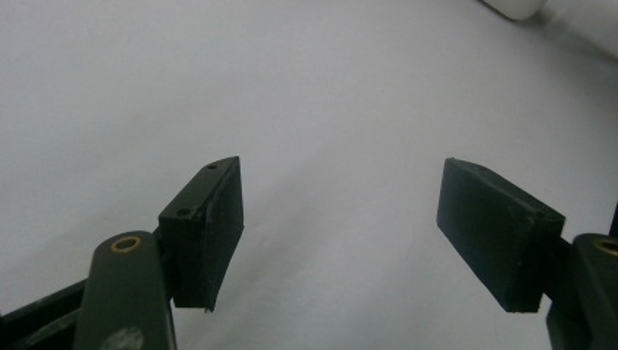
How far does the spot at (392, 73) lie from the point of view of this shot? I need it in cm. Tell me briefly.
23.2 cm from the camera.
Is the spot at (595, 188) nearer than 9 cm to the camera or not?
no
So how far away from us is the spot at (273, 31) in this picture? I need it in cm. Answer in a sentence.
It's 22.3 cm away.
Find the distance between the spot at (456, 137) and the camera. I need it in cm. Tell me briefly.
Depth: 21.7 cm.
